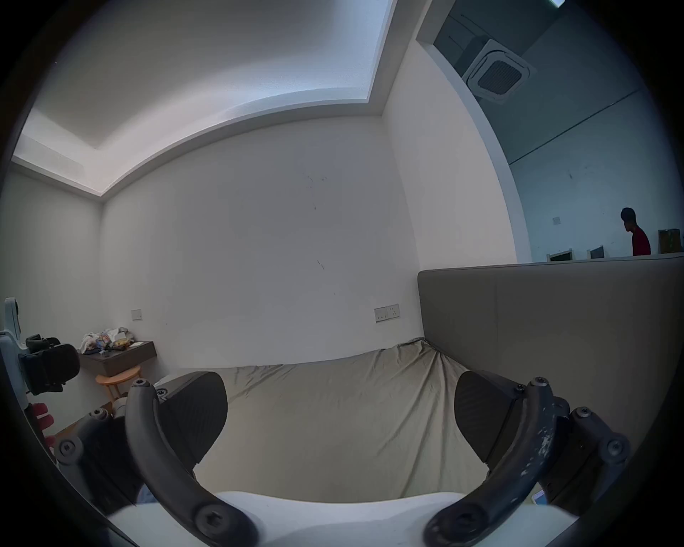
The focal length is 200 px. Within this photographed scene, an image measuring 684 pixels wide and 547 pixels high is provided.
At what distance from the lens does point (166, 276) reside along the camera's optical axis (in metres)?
1.222

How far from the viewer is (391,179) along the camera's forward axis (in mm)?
1368

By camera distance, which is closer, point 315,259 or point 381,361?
point 381,361

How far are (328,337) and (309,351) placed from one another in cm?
16.7

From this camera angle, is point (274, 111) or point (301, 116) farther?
point (301, 116)

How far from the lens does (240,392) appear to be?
91.3 cm

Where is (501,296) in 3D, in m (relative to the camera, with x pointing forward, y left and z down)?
(0.561, -0.556, 0.078)

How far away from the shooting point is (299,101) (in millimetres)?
1220

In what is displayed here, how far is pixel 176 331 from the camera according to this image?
122.2 centimetres

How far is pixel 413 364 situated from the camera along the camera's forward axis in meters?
1.021

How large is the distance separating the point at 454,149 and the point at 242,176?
139.3 centimetres

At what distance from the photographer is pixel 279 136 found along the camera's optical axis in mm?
1313

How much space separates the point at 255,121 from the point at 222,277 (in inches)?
48.78

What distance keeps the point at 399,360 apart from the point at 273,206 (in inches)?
51.12

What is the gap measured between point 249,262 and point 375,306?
901mm

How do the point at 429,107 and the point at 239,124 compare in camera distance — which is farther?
the point at 239,124

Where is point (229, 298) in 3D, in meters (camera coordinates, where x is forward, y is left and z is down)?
(1.267, 0.782, 0.171)

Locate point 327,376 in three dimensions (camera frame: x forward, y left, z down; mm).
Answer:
(1061, 84, 586)

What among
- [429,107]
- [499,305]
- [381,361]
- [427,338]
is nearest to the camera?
[499,305]

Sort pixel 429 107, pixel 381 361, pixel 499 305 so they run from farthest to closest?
pixel 381 361, pixel 429 107, pixel 499 305

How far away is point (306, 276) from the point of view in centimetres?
131.1

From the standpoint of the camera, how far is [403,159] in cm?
125.5

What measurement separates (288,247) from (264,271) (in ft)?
0.751
